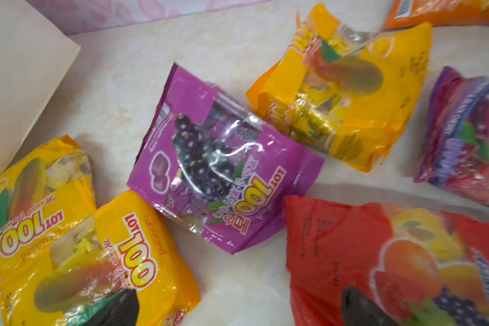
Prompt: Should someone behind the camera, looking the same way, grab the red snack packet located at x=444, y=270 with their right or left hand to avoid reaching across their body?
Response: Right

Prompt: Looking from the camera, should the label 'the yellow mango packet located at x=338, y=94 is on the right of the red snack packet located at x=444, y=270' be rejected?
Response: Yes

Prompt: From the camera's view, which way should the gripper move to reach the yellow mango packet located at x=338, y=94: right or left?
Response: Right

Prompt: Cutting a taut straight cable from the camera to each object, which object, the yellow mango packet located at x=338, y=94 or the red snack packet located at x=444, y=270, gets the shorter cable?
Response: The red snack packet

